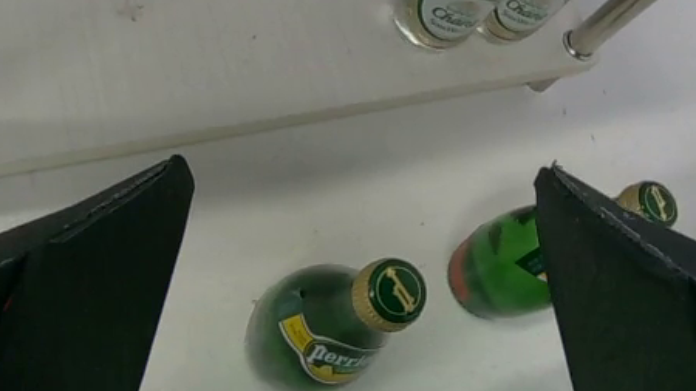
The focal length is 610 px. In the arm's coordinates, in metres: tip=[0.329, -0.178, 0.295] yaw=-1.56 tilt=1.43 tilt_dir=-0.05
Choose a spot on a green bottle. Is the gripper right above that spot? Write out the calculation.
Green bottle: at (322, 322)
Going straight down, the gripper lands at: (202, 348)
Error right in the image ~ 0.036 m
Error up in the image ~ -0.004 m
Image right, in the arm's axes = (cos(yaw), sin(yaw)) = (cos(-1.56), sin(-1.56)) = (0.011, -1.000)
Image up, in the arm's axes = (-sin(yaw), cos(yaw)) = (1.000, 0.011)
Move = error right * image right + error up * image up = 0.036 * (0.011, -1.000) + (-0.004) * (1.000, 0.011) = (-0.004, -0.036) m
New position = tip + move = (0.329, -0.178) + (-0.004, -0.036) = (0.325, -0.214) m
Length of the move = sqrt((-0.004)**2 + (-0.036)**2) = 0.036 m
Lined up (within 0.02 m)? 0.036 >= 0.02, so no
